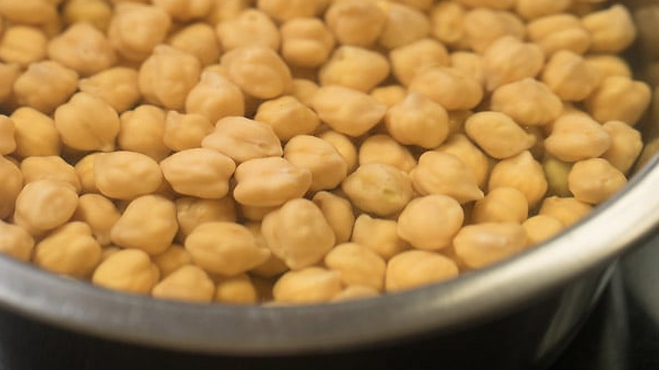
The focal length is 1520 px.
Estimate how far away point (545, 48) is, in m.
0.31
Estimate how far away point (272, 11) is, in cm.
31.0
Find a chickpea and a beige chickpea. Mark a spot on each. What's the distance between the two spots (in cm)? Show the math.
Chickpea: at (347, 109), depth: about 28.7 cm
Beige chickpea: at (243, 139), depth: about 27.9 cm
Offset in the image plane: about 2.0 cm
Depth offset = 28.7 - 27.9 = 0.8 cm
Straight-line distance = sqrt(offset in the image plane^2 + depth offset^2) = sqrt(2.0^2 + 0.8^2) = 2.2 cm
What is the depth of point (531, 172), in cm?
28.2
